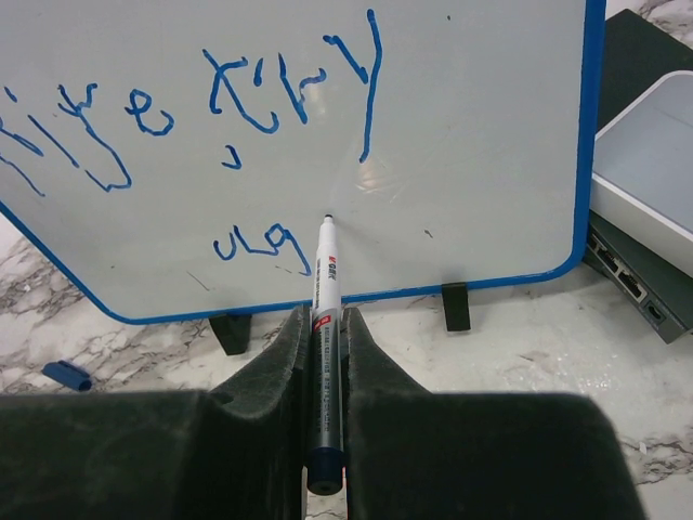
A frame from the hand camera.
Question: In this picture, how far from the camera is the spot at pixel column 596, row 210?
Answer: 19.7 cm

Question: Find the distance between the spot at pixel column 441, row 70 and the camera.
Answer: 15.7 cm

Question: depth from camera for the spot at pixel column 208, row 293
Answer: 26.3 cm

Question: the depth at the spot at pixel column 197, row 463?
Answer: 4.0 cm

Question: I'm trying to figure out if the spot at pixel column 168, row 221 or the spot at pixel column 408, row 108 is closer to the camera. Which?
Answer: the spot at pixel column 408, row 108

Question: The spot at pixel column 663, row 55 — depth?
Answer: 21.8 cm

Question: How far do you reckon the spot at pixel column 408, row 108 is from the spot at pixel column 168, row 221?
Answer: 13.8 cm

